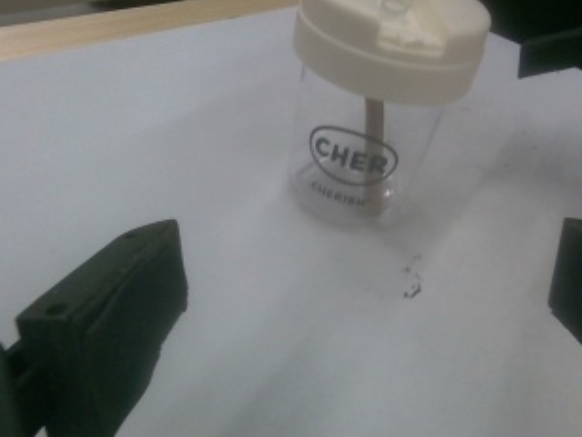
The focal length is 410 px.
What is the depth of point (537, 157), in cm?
32.6
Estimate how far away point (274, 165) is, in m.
0.26
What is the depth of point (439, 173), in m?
0.29
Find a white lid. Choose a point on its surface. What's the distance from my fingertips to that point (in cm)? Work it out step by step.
Where the fingertips would meet: pixel (361, 237), depth ≈ 11.4 cm
White lid: pixel (390, 36), depth ≈ 14.9 cm
Forward = object depth - fingertip depth = 14.9 - 11.4 = 3.5 cm
Right of the fingertips ≈ 1.3 cm
Down from the fingertips ≈ -7.0 cm
Total distance = √(forward² + right² + down²) = √(3.5² + 1.3² + (-7.0)²) = 7.9 cm
